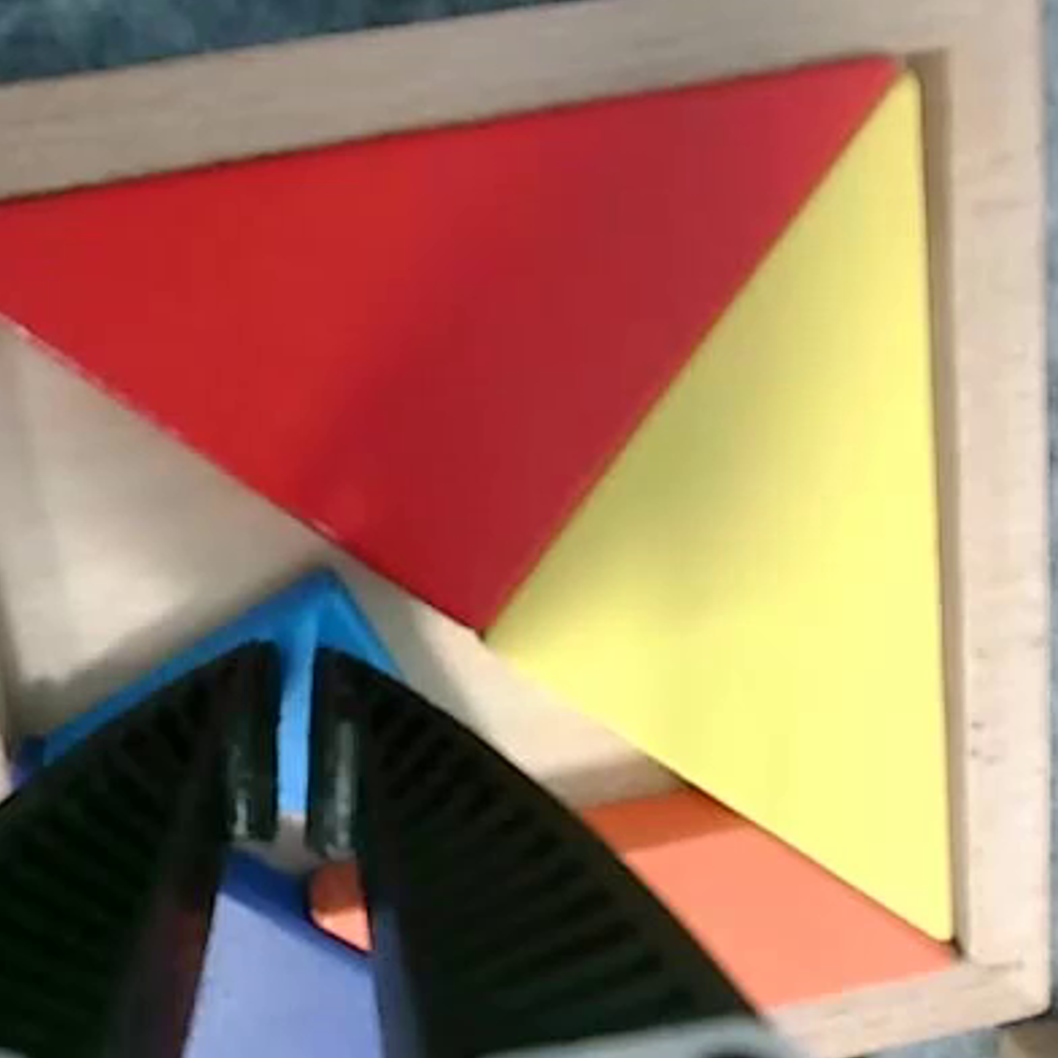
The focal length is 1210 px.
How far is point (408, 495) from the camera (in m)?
0.119
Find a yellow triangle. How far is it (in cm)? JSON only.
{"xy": [735, 603], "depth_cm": 12.6}
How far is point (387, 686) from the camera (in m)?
0.116
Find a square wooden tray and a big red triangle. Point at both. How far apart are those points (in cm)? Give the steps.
Square wooden tray: pixel (39, 541), depth ≈ 12.4 cm
Big red triangle: pixel (416, 333), depth ≈ 11.5 cm
Difference across the image ≈ 4.3 cm
Depth difference = 12.4 - 11.5 = 0.9 cm
Total distance = √(difference across the image² + depth difference²) = √(4.3² + 0.9²) = 4.4 cm
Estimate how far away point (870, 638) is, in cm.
12.9
